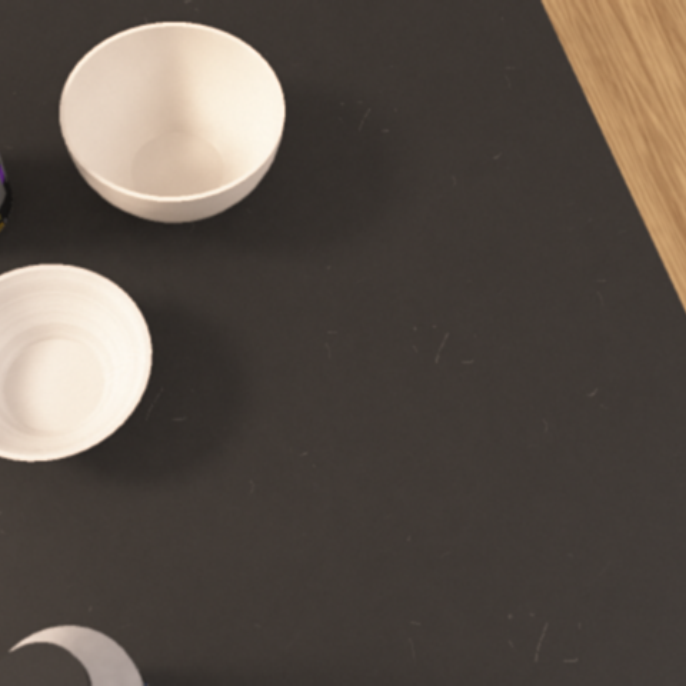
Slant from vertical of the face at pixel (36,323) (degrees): 38
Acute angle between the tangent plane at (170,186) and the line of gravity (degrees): 90
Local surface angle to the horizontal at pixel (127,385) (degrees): 54
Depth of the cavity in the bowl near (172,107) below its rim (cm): 6
